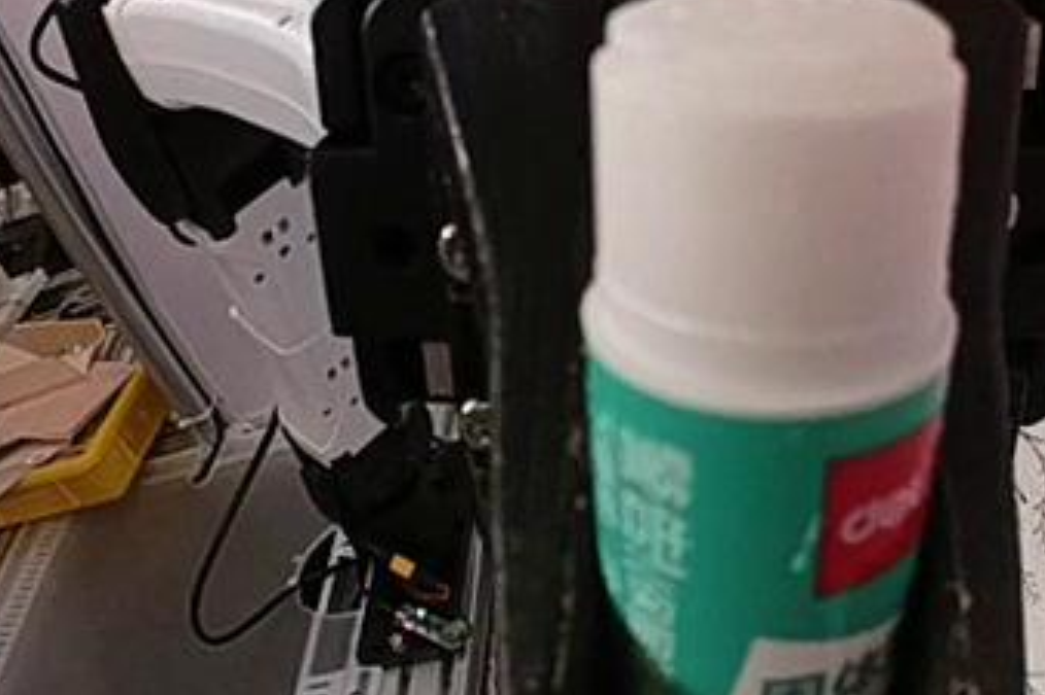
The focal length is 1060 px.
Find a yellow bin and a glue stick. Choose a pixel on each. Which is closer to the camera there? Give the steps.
Yellow bin: at (97, 474), depth ≈ 85.7 cm
Glue stick: at (768, 325), depth ≈ 4.7 cm
Compare the depths: 4.7 < 85.7
Closer to the camera: glue stick
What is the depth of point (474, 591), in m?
0.674
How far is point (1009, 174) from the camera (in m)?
0.085
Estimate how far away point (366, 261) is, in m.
0.131
